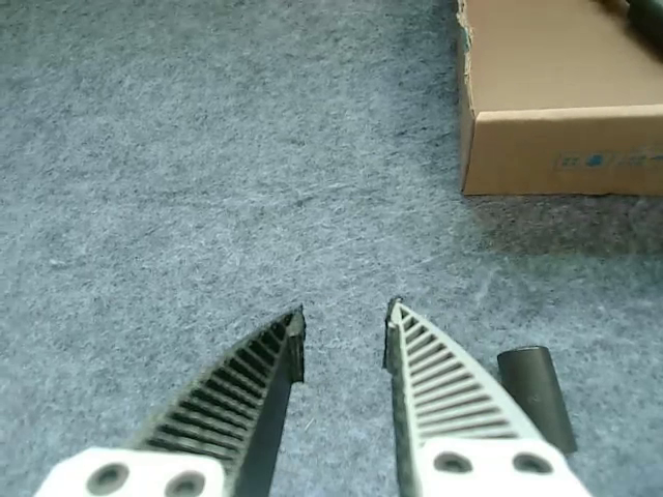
From the lens, the surface at (131, 310) is about 21.3 cm away.
From the lens, the black sleeve near (537, 393) is about 15.6 cm away.
From the lens, the surface at (474, 88) is about 22.8 cm away.
